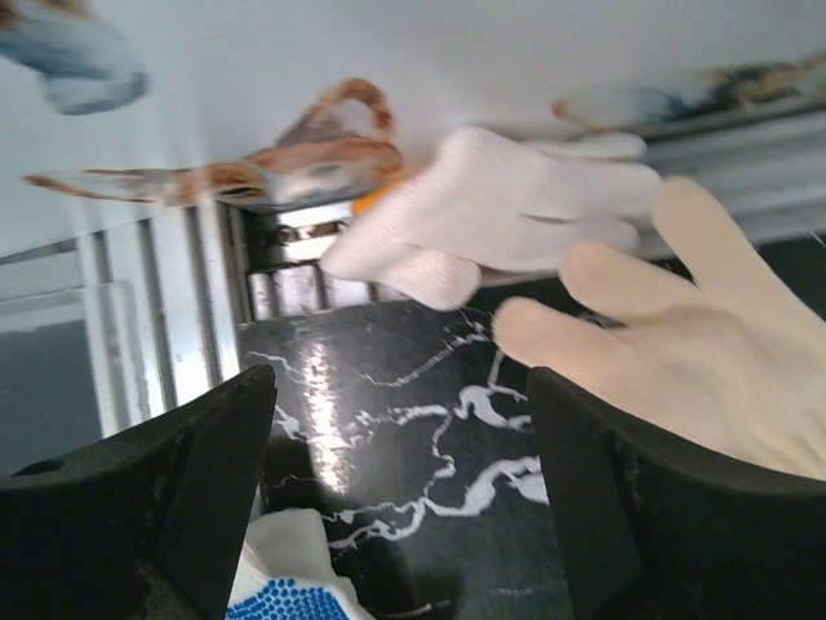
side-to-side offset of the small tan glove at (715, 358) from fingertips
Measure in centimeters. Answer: right by 13.9 cm
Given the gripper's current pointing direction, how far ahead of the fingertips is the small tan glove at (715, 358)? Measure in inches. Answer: ~1.9 in
